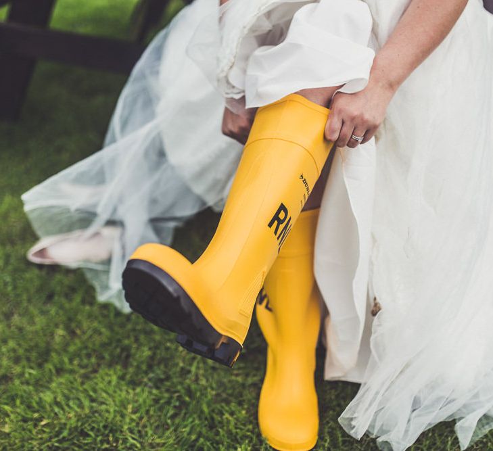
<question>Grasp planning: width of the white flat shoe at column 74, row 247?</question>
<answer>6.4 centimeters.</answer>
<question>How long is the yellow wellington boot at column 237, row 236 from one end to the other?</question>
<answer>37.1 centimeters.</answer>
<question>What's the distance to the black rubber sole at column 175, row 312 from the camera position?</question>
<answer>109.7 centimeters.</answer>
